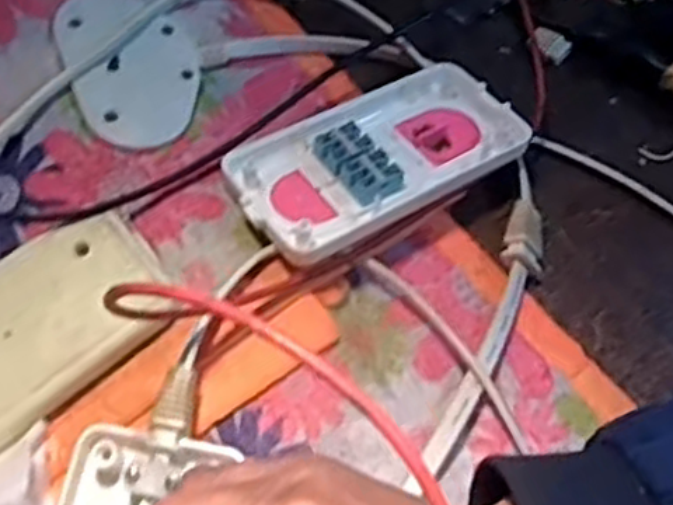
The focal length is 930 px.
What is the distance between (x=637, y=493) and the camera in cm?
28.8

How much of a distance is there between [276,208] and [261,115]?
5.7 centimetres

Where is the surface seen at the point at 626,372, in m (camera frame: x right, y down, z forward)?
(0.117, 0.048, 0.378)

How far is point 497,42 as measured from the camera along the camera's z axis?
0.447 m

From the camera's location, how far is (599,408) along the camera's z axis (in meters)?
0.367

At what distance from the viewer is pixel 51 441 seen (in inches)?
13.21

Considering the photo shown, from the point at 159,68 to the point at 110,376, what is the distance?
0.428ft

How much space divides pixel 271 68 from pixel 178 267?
111 mm

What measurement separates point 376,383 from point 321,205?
72 mm

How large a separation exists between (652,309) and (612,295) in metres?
0.017

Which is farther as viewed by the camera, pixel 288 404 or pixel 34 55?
pixel 34 55

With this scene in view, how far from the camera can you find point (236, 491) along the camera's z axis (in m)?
0.283

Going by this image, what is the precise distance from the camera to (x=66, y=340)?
33.8 centimetres

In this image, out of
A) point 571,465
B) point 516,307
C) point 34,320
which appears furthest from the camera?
point 516,307

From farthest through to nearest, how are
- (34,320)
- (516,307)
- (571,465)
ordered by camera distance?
(516,307), (34,320), (571,465)

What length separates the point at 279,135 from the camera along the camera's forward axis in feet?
1.267

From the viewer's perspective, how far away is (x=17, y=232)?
1.200 ft

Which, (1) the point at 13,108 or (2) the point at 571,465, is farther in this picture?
(1) the point at 13,108

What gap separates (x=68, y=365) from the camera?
33.5cm

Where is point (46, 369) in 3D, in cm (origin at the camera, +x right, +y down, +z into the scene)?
(-10.1, 4.0, 33.4)

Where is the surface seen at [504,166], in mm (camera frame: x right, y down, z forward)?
(74, -38, 404)

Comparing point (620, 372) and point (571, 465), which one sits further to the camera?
point (620, 372)

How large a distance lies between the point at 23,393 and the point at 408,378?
0.139 m
